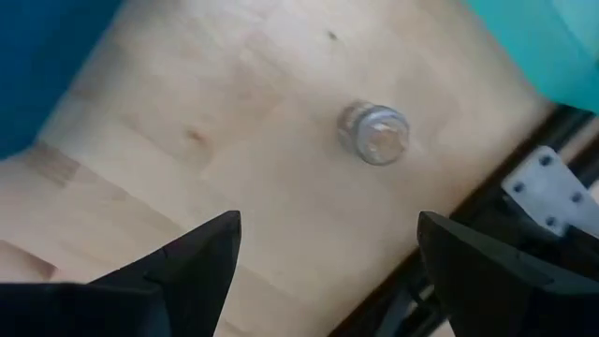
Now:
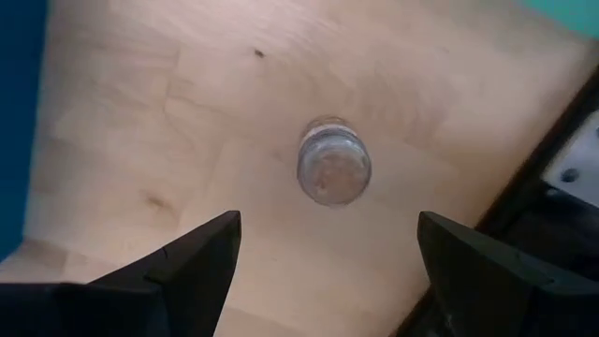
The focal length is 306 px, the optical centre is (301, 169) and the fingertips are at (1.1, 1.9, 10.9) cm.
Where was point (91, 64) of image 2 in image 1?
out of view
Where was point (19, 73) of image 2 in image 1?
out of view
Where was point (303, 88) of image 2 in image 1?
[357, 73]
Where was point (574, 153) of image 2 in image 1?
[524, 171]
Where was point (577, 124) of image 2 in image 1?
[528, 153]
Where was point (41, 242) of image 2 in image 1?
[51, 149]
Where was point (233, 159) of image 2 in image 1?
[281, 115]
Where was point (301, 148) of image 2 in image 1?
[356, 116]
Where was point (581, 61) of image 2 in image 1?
[534, 112]
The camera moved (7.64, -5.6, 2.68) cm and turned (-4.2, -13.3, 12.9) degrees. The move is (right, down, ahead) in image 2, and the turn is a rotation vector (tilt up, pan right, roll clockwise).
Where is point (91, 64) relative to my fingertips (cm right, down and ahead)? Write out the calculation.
Match in image 1: out of view, so can't triangulate
Depth ≈ 19.3 cm
Right of the camera ≈ -13.5 cm
Down from the camera ≈ -6.8 cm
From the fingertips = (right, down, depth) − fingertips = (-13.5, -6.8, 19.3) − (1.1, 1.9, 10.9) = (-14.6, -8.7, 8.4) cm
Between the fingers? no
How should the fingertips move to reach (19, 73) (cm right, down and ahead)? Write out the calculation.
Match in image 1: out of view, so can't triangulate
Depth ≈ 17.8 cm
Right of the camera ≈ -16.7 cm
Down from the camera ≈ -5.7 cm
From the fingertips = (right, down, depth) − fingertips = (-16.7, -5.7, 17.8) − (1.1, 1.9, 10.9) = (-17.8, -7.6, 6.9) cm
Between the fingers? no
